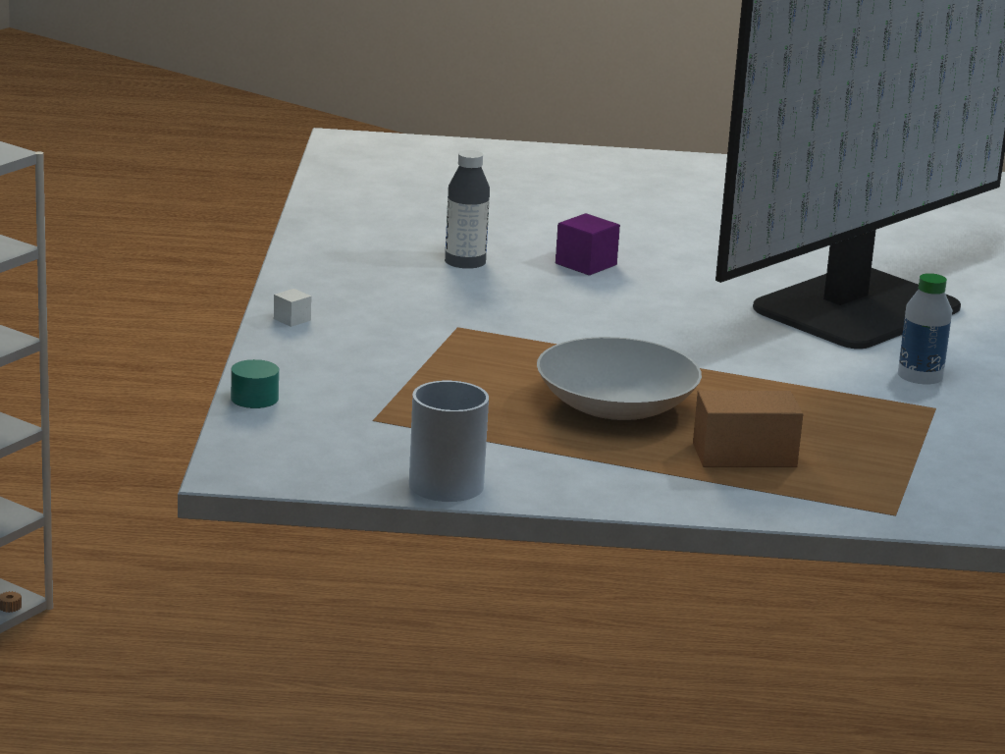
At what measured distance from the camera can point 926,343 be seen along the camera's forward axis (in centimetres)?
270.6

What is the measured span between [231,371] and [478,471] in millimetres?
333

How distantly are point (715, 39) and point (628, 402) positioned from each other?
2.98 metres

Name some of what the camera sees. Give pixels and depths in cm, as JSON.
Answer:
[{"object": "bottle", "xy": [467, 213], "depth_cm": 295.3}, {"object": "cylinder", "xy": [254, 384], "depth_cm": 255.7}]

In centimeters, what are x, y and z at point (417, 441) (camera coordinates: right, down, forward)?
(-8.3, 6.3, 238.1)

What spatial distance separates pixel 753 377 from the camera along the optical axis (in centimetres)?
271.5

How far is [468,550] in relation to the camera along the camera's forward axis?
3967mm

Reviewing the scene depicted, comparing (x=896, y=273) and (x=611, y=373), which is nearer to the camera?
(x=611, y=373)

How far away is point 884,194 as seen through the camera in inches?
113.45

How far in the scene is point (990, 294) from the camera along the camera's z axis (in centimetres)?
299.8

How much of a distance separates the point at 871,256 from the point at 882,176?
0.352ft

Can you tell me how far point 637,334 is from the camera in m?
2.82

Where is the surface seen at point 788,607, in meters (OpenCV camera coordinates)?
(0.451, 0.363, 3.848)

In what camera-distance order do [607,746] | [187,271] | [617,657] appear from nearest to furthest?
[607,746] → [617,657] → [187,271]

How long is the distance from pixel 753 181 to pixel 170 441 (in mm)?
1846

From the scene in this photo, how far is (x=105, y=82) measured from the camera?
245.06 inches

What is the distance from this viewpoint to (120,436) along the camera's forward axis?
4293 millimetres
